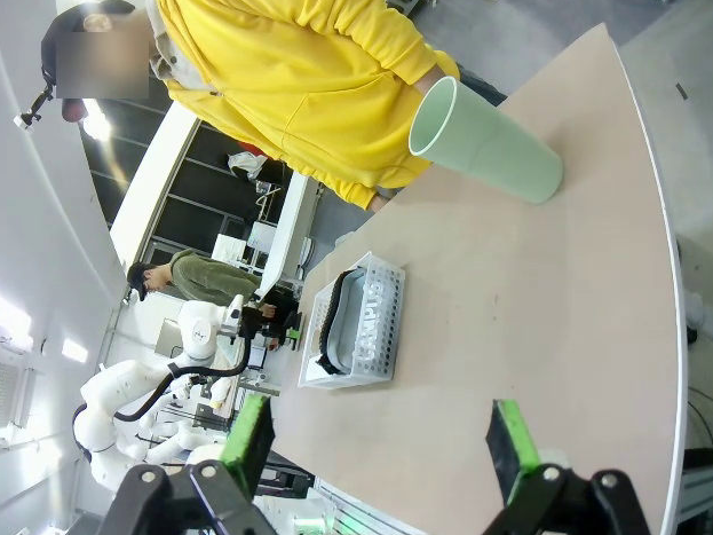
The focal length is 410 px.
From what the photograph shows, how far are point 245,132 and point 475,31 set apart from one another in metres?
2.590

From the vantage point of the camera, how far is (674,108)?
3.393ft

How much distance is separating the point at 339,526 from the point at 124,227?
21.020 feet

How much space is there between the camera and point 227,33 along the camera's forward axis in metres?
0.626

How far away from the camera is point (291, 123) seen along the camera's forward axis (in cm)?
76.5

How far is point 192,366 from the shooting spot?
1.058m

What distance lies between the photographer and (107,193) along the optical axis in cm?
574.6

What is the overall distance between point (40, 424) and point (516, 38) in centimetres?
508.5

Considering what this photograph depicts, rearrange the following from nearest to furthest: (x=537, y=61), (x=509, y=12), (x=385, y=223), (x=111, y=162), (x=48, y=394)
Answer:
1. (x=385, y=223)
2. (x=537, y=61)
3. (x=509, y=12)
4. (x=48, y=394)
5. (x=111, y=162)

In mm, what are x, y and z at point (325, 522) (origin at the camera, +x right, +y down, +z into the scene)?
(-81, 668, 932)

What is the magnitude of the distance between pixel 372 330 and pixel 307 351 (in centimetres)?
28.4

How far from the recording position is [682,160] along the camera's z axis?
98.9cm

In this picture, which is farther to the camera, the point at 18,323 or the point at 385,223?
the point at 18,323

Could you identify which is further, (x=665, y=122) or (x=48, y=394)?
(x=48, y=394)

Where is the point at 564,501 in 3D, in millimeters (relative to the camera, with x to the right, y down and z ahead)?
(54, 59, 84)

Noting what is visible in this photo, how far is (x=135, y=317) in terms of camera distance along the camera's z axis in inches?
226.09

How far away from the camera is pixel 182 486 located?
0.298 ft

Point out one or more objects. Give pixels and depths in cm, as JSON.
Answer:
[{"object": "basket", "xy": [372, 328], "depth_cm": 64.6}, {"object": "cup", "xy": [492, 156], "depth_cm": 38.4}]
